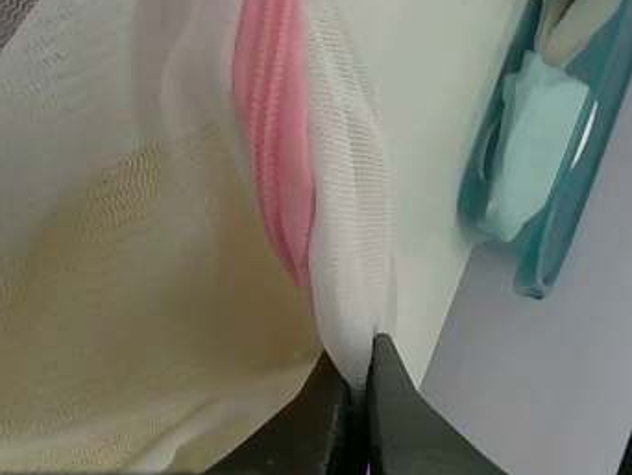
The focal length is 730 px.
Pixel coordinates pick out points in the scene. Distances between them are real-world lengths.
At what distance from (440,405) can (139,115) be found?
699mm

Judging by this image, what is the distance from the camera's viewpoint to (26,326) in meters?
0.157

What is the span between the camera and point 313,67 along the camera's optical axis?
5.12 inches

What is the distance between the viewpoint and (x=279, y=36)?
12.7 cm

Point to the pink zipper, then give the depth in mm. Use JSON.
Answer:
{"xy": [270, 128], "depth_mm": 125}

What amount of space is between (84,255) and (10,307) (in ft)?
0.060

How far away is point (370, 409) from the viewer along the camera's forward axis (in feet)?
0.339

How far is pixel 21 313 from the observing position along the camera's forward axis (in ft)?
0.511

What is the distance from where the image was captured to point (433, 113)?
49.7cm

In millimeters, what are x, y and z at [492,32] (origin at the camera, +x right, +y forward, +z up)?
(137, 557, 159)

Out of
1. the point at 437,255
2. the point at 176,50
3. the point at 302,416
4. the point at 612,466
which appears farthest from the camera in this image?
the point at 612,466

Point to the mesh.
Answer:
[76, 313]

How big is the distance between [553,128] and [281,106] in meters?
0.543

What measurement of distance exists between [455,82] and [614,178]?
34.9 centimetres

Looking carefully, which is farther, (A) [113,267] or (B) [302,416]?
(A) [113,267]

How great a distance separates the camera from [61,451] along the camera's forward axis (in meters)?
0.165

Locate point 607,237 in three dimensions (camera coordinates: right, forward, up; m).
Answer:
(0.317, 0.768, 0.000)

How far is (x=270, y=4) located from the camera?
129 mm

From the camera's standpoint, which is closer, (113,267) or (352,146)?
(352,146)
